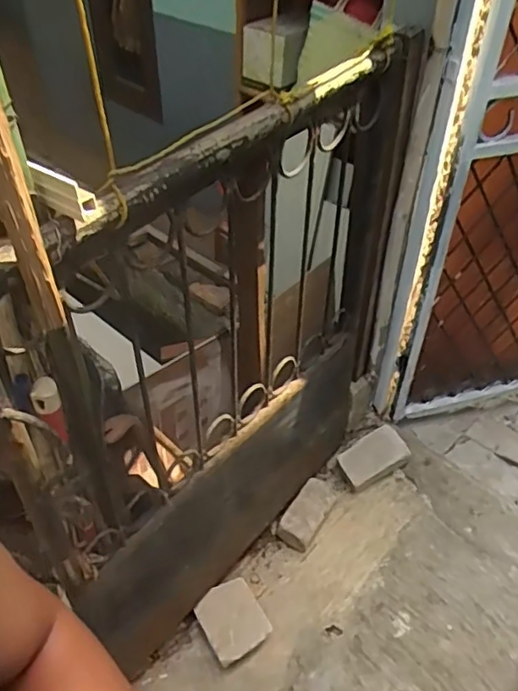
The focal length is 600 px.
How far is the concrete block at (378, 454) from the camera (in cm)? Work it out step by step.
Endpoints: (344, 475), (402, 439)
True span ≈ 20.7 cm
Span in pixels = √((402 - 344)² + (475 - 439)²) = 68 px
Depth = focal length × true span / span in pixels = 600 × 20.7 / 68 = 182.6 cm
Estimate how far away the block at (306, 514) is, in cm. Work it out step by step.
Endpoints: (325, 481), (287, 545)
True span ≈ 21.0 cm
Span in pixels = √((325 - 287)² + (545 - 481)²) = 74 px
Depth = focal length × true span / span in pixels = 600 × 21.0 / 74 = 170.3 cm
